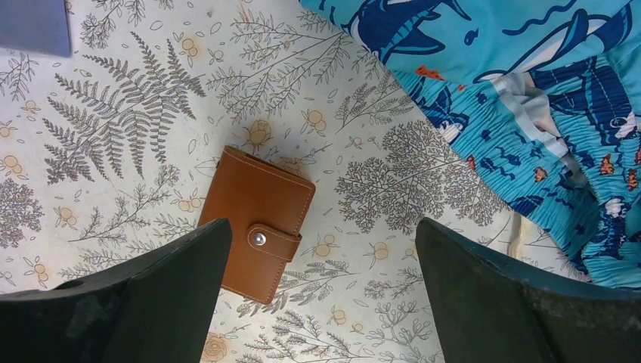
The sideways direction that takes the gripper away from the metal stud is right.
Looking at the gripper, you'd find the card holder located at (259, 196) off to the left in this shot.
